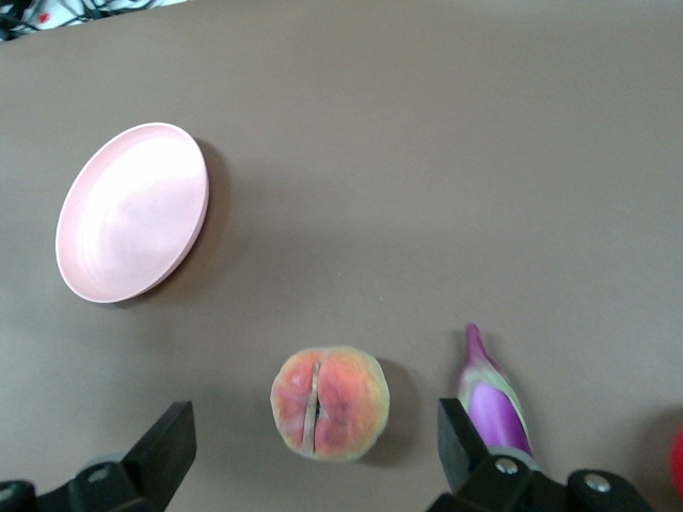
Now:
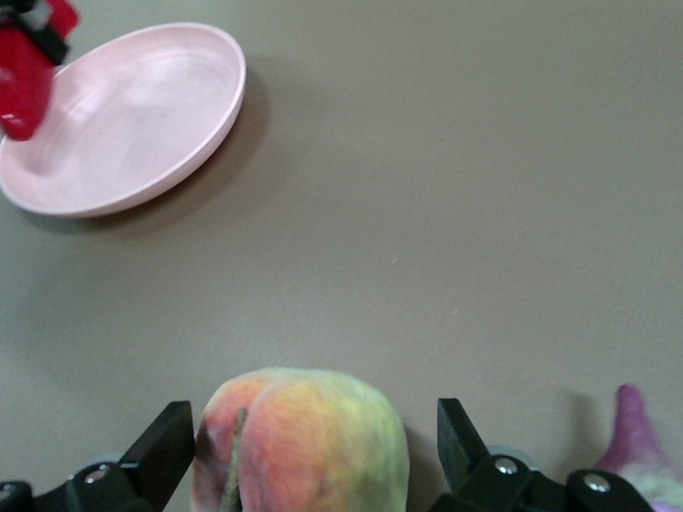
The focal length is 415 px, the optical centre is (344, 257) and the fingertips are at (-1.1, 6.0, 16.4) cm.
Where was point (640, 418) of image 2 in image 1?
[479, 341]
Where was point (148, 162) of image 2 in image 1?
[165, 240]
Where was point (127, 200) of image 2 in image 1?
[167, 271]
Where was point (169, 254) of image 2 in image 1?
[201, 303]
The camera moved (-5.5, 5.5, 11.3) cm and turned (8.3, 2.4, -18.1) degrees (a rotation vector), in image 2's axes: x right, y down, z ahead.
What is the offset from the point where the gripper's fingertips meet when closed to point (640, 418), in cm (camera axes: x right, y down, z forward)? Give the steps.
In image 1: (479, 341)
Lens distortion: small
Without the rotation = (479, 341) rotated by (-8.3, -2.4, 18.1) degrees = (423, 441)
Parallax in x = 423 - 640 = -217 px
Pixels from centre = 423 - 344 = 79 px
Depth = (focal length * move right - pixels from centre * move ahead) / parallax = (415 * (-5.5) - 79 * 11.3) / (-217) = (-2282.5 - 892.7) / (-217) = -3175.2 / (-217) = 14.6 cm
Right of the camera ~ 10.6 cm
Down from the camera ~ 5.8 cm
From the fingertips = (right, down, depth) - fingertips = (10.6, 5.8, 14.6) - (-1.1, 6.0, 16.4) = (11.7, -0.2, -1.8) cm
Between the fingers? no
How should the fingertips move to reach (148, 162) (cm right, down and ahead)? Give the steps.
In image 1: (165, 240)
Lens distortion: small
Without the rotation = (165, 240) rotated by (-8.3, -2.4, 18.1) degrees = (150, 241)
Parallax in y = 241 - 162 = 79 px
Pixels from centre = 241 - 257 = -16 px
Depth = (focal length * move down - pixels from centre * move ahead) / parallax = (415 * 5.5 - (-16) * 11.3) / 79 = (2282.5 - (-180.8)) / 79 = 2463.3 / 79 = 31.2 cm
Right of the camera = (x - centre x) * depth / focal length = (148 - 344) * 31.2 / 415 = -14.7 cm
Down from the camera = (y - centre y) * depth / focal length = (162 - 257) * 31.2 / 415 = -7.1 cm
From the fingertips = (right, down, depth) - fingertips = (-14.7, -7.1, 31.2) - (-1.1, 6.0, 16.4) = (-13.6, -13.1, 14.8) cm
Between the fingers? no
